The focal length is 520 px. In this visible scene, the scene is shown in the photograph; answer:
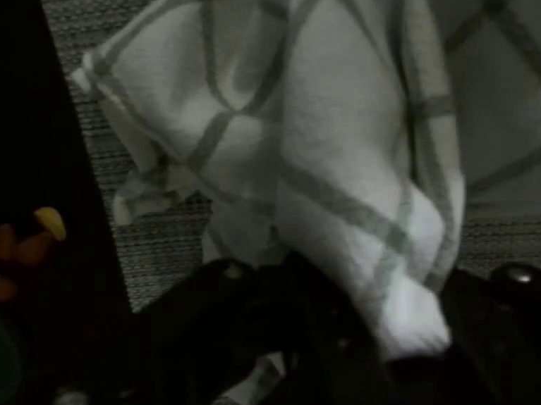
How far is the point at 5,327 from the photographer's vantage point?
0.804 feet

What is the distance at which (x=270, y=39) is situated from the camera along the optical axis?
0.14m

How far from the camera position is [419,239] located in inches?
4.33

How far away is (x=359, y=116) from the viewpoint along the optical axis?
11.3 cm

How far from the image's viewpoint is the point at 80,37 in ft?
0.57

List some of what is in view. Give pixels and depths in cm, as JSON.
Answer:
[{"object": "cloth", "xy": [341, 120], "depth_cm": 11.2}]

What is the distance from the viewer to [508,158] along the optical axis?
0.461 ft

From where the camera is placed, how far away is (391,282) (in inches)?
4.12

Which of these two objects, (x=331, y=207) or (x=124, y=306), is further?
(x=124, y=306)

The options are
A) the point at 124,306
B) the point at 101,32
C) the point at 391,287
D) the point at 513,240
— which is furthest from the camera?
the point at 124,306

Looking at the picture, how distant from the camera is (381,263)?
105 millimetres

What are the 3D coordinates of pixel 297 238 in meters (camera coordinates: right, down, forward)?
(0.006, 0.008, 0.117)

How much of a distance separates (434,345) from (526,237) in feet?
0.37

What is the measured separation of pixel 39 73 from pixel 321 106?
0.12 metres

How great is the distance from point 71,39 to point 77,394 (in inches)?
5.16

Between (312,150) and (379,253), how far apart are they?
0.086ft

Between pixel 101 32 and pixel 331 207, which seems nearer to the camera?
pixel 331 207

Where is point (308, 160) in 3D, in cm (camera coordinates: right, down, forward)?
(0.8, -0.9, 11.3)
